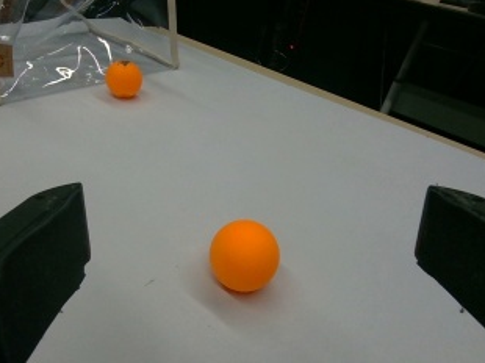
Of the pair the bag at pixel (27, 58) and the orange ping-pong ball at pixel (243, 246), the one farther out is the bag.
